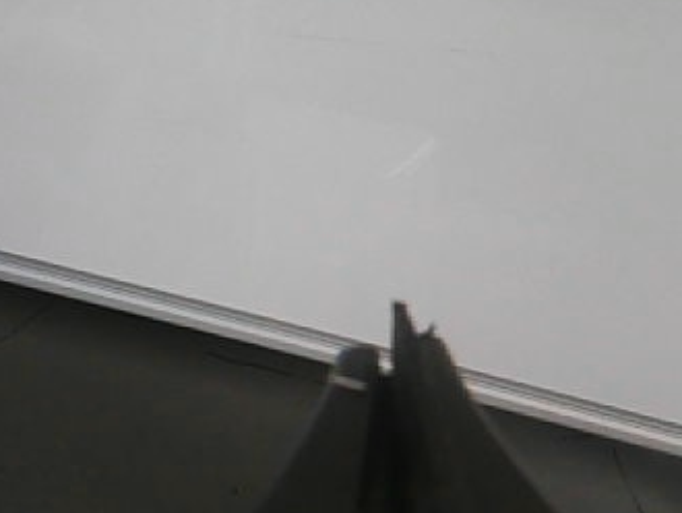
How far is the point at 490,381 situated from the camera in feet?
1.643

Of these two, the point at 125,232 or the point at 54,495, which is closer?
the point at 125,232

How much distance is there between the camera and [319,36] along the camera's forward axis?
0.423 m

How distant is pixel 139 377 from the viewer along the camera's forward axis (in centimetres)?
120.1

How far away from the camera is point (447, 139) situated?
0.435 metres

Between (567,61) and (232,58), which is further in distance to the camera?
(232,58)

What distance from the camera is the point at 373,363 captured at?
0.361 feet

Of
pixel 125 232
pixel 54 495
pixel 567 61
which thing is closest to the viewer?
pixel 567 61

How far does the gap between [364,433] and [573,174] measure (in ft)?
1.162

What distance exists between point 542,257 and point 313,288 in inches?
4.40

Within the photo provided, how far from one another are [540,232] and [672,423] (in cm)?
11.9

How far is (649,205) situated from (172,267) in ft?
0.754

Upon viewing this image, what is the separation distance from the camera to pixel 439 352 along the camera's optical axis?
11.1cm

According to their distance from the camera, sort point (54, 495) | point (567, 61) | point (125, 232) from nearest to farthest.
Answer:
point (567, 61)
point (125, 232)
point (54, 495)

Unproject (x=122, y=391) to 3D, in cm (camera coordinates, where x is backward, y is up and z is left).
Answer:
(-119.5, -15.1, 24.7)

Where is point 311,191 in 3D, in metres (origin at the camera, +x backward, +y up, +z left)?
(-0.466, 0.030, 0.014)

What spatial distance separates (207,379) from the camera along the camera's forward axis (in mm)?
1198

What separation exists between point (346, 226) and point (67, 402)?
0.803m

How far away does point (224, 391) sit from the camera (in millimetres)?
1192

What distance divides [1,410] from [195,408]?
0.706 feet

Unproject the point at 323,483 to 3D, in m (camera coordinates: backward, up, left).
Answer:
(-0.086, -0.018, 0.001)

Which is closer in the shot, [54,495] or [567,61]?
[567,61]

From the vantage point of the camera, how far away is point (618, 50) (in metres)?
0.395
